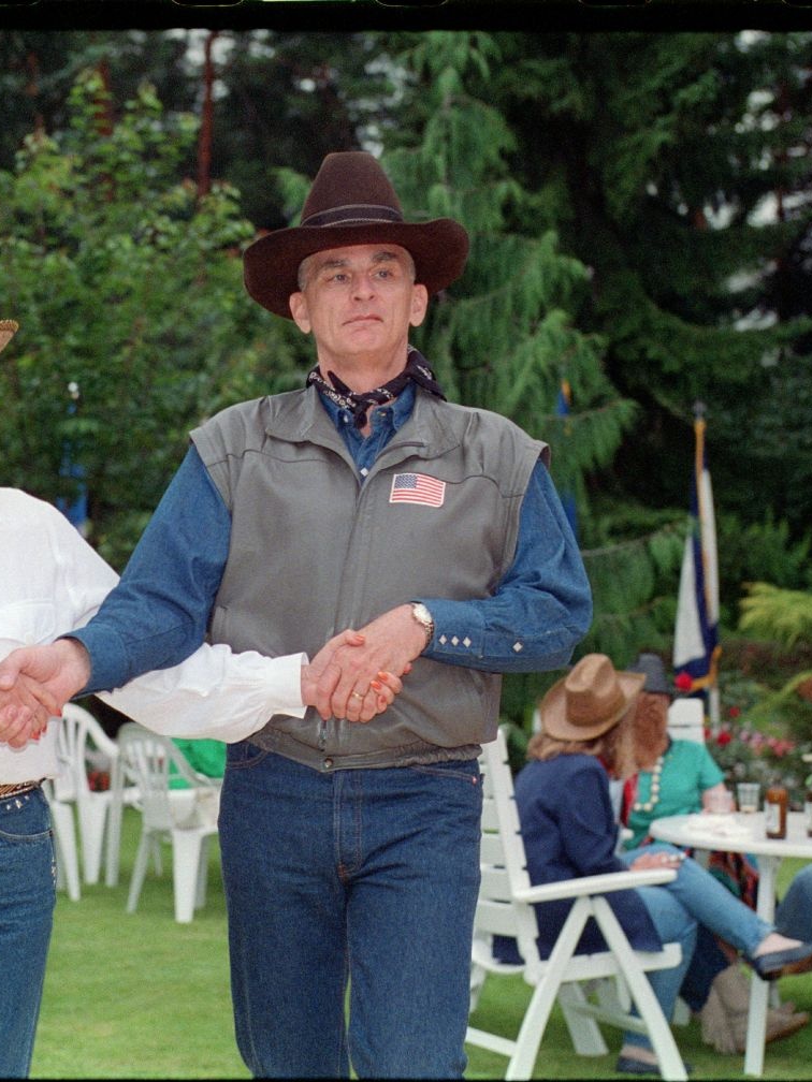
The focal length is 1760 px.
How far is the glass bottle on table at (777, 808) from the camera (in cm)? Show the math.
Endpoints: (777, 784), (777, 839)
Physical span ≈ 20.6 cm
Span in the image = 839 - 784 = 55 px
Depth = focal length * physical span / span in the image = 1760 * 20.6 / 55 = 659.2 cm
